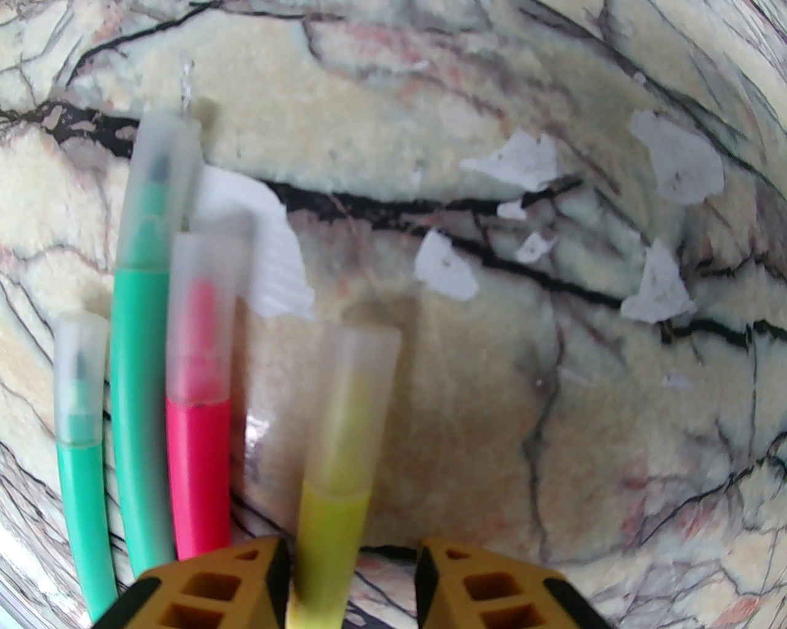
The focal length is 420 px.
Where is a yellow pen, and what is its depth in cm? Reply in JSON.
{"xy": [331, 523], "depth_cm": 8.0}
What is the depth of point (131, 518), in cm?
8.7
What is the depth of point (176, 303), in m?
0.080
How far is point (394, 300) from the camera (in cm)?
8.6
